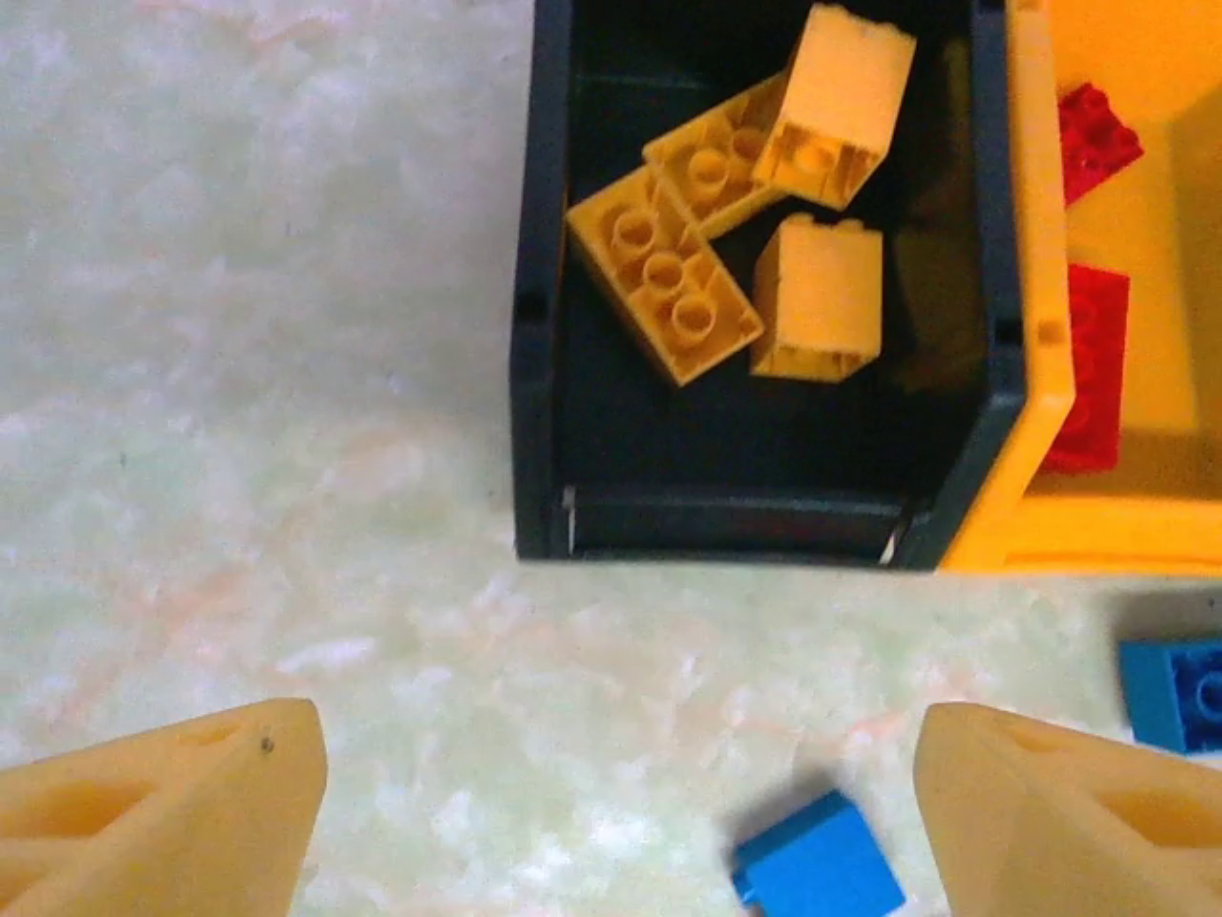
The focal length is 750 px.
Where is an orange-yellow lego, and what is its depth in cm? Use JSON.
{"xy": [816, 272], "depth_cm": 22.2}
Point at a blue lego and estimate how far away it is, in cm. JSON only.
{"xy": [816, 864], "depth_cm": 21.5}
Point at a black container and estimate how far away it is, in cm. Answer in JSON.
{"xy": [863, 469], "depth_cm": 24.2}
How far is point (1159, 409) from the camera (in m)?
0.257
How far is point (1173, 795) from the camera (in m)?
0.069
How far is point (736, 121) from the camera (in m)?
0.245
